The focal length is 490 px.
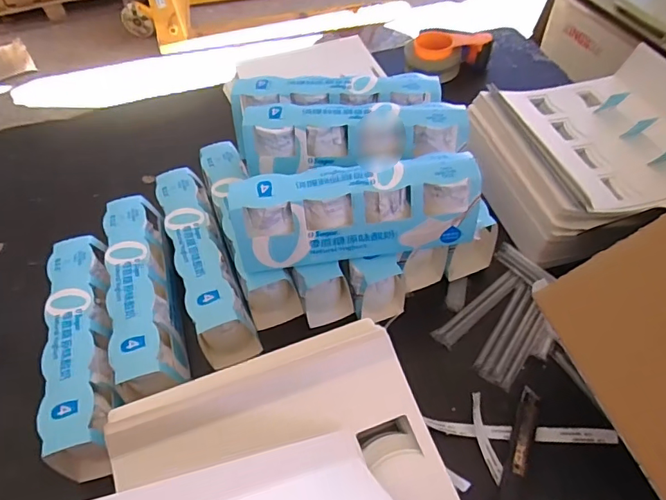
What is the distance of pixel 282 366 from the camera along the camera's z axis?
0.475 meters

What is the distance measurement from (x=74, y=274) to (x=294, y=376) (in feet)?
1.001

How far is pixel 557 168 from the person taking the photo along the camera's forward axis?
0.633 m

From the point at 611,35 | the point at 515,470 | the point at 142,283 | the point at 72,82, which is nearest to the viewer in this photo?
the point at 515,470

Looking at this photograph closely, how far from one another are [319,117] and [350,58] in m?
0.442

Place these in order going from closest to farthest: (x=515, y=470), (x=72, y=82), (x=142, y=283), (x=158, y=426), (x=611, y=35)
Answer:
(x=158, y=426)
(x=515, y=470)
(x=142, y=283)
(x=611, y=35)
(x=72, y=82)

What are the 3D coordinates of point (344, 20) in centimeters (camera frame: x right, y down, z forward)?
(5.9, -114.1, 241.6)

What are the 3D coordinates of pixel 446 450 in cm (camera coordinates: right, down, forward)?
(12.4, 21.9, 53.2)

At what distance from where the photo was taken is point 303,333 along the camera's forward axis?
2.107 ft

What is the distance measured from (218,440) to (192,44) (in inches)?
88.83

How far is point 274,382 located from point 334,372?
6.0cm

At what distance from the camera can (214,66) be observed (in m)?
2.100

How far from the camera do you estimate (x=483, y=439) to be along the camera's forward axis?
1.742 feet

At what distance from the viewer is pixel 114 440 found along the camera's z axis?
425 millimetres

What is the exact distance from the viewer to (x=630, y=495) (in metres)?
0.500

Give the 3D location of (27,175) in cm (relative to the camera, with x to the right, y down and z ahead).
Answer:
(-50.1, -12.2, 79.8)

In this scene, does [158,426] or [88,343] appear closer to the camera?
[158,426]

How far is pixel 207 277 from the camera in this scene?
0.572m

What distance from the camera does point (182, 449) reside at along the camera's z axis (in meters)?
0.447

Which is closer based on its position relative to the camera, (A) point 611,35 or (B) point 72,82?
(A) point 611,35

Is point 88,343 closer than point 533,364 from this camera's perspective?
Yes

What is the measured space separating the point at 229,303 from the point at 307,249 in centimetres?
10.7

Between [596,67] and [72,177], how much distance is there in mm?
1189
